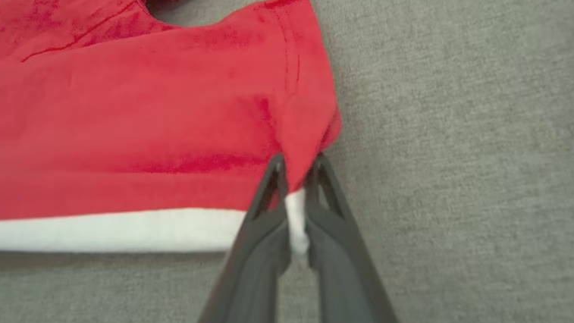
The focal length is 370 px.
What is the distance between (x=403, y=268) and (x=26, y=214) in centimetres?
15.6

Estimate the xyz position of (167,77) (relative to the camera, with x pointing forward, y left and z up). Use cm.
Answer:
(17.5, 5.7, 4.0)

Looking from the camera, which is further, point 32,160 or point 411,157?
point 32,160

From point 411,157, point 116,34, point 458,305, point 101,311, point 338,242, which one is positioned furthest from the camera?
point 116,34

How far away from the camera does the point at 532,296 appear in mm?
109

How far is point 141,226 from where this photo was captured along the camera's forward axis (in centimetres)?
14.5

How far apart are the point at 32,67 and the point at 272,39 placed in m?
0.130

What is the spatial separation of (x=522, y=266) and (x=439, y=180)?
0.113 ft

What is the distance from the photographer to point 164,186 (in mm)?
150

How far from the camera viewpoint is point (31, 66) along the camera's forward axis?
0.191 metres

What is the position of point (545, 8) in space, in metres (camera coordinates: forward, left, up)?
(0.139, -0.099, 0.058)

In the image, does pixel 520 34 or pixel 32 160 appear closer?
pixel 520 34

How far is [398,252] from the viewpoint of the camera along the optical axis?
126 millimetres

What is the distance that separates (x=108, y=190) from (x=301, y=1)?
12.2 centimetres

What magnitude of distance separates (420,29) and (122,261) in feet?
0.530

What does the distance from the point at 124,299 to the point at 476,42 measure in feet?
0.574

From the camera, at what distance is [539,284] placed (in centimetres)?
10.9

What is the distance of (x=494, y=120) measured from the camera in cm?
13.0

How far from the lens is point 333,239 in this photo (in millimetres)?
76

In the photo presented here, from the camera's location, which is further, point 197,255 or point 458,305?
point 197,255

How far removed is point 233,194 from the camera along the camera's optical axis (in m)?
0.137

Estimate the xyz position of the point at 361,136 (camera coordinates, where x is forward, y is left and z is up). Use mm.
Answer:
(146, -28, 10)

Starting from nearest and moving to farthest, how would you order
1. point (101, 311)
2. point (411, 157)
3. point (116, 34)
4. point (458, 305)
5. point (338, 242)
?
1. point (338, 242)
2. point (458, 305)
3. point (411, 157)
4. point (101, 311)
5. point (116, 34)
